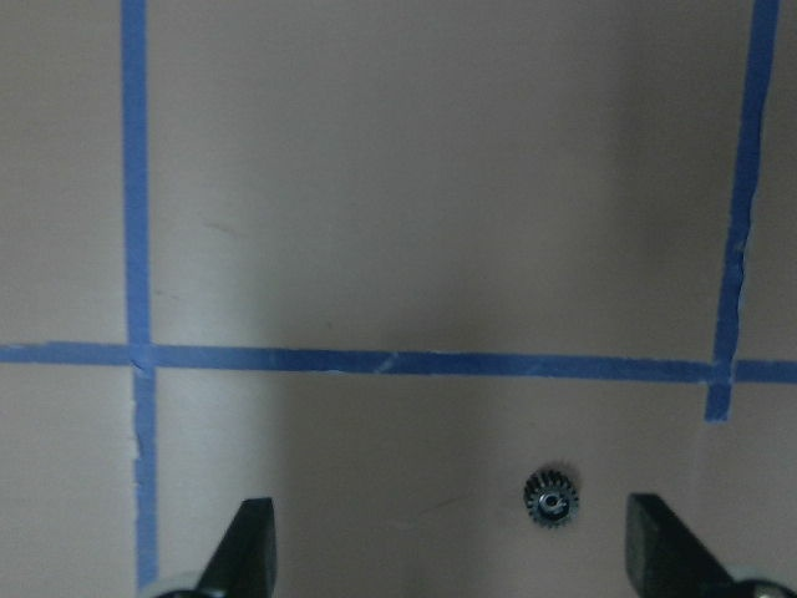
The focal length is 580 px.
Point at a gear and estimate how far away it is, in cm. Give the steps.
Location: (549, 495)
Edges: (538, 473), (564, 524)
Span in the image = sqrt((564 - 538)**2 + (524 - 473)**2) = 57 px
True span ~ 2.5 cm
Depth = focal length * true span / span in the image = 580 * 2.5 / 57 = 25.4 cm
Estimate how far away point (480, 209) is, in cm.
23.3
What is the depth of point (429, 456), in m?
0.248
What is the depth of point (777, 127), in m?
0.226
